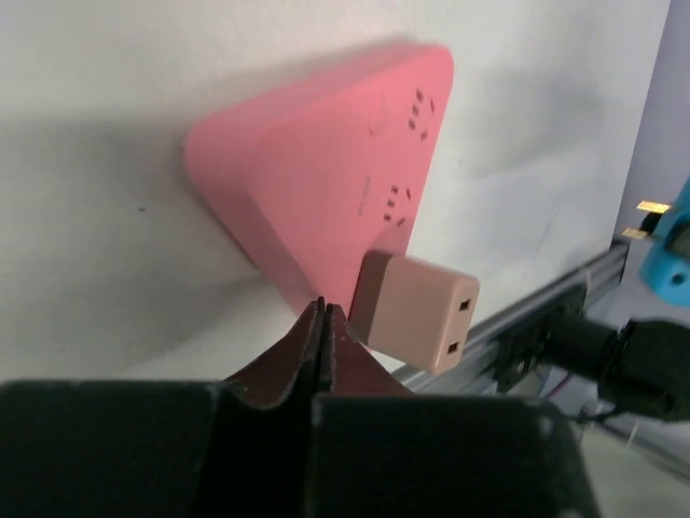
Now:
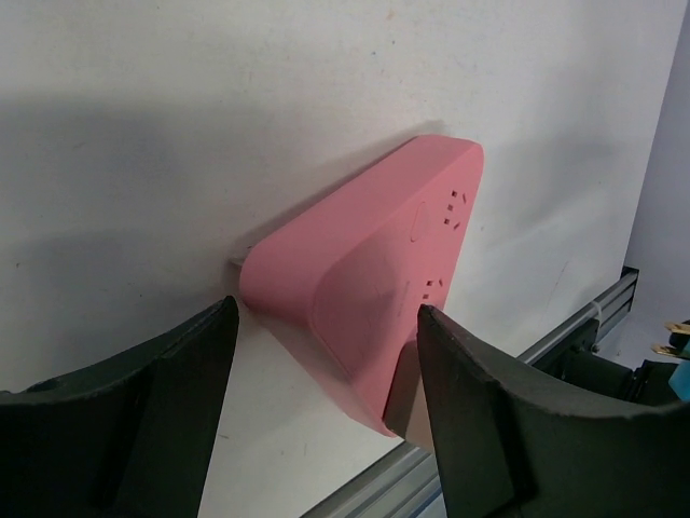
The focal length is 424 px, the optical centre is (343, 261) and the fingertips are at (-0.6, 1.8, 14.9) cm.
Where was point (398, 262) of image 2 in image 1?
[355, 148]
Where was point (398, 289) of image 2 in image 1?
[356, 182]
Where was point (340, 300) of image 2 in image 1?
[285, 168]
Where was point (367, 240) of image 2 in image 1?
[315, 112]
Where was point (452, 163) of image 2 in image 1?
[416, 57]
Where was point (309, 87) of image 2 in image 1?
out of view
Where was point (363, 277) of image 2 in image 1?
[314, 152]
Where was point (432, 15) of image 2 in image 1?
out of view
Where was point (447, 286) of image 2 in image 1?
[417, 202]
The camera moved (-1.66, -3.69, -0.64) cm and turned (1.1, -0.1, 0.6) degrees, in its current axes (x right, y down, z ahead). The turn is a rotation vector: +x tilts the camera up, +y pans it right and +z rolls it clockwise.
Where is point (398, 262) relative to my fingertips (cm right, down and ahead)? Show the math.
Same point in image 1: (355, 148)
Lens distortion: small
With the camera's turn undone = (355, 148) rotated by (-1.1, 0.1, -0.6) degrees = (355, 157)
Shift in y = 157 − 262 = -105 px
Pixels from centre = 157 − 261 = -104 px
Depth = (focal length × move down − pixels from centre × move ahead) / shift = (424 × (-3.69) − (-104) × (-0.64)) / (-105) = (-1564.56 − 66.56) / (-105) = -1631.12 / (-105) = 15.5 cm
Right of the camera = (x − centre x) × depth / focal length = (398 − 343) × 15.5 / 424 = 2.0 cm
Down from the camera = (y − centre y) × depth / focal length = (262 − 261) × 15.5 / 424 = 0.0 cm
From the fingertips = (right, down, depth) − fingertips = (2.0, 0.0, 15.5) − (-0.6, 1.8, 14.9) = (2.6, -1.8, 0.6) cm
Would the fingertips close on that exact spot? no
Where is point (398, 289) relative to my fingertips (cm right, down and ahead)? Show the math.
Same point in image 1: (356, 182)
Lens distortion: small
With the camera's turn undone = (356, 182) rotated by (-1.1, 0.1, -0.6) degrees = (356, 190)
Shift in y = 190 − 289 = -99 px
Pixels from centre = 190 − 261 = -71 px
Depth = (focal length × move down − pixels from centre × move ahead) / shift = (424 × (-3.69) − (-71) × (-0.64)) / (-99) = (-1564.56 − 45.44) / (-99) = -1610 / (-99) = 16.3 cm
Right of the camera = (x − centre x) × depth / focal length = (398 − 343) × 16.3 / 424 = 2.1 cm
Down from the camera = (y − centre y) × depth / focal length = (289 − 261) × 16.3 / 424 = 1.1 cm
From the fingertips = (right, down, depth) − fingertips = (2.1, 1.1, 16.3) − (-0.6, 1.8, 14.9) = (2.7, -0.7, 1.4) cm
Would the fingertips close on that exact spot? maybe
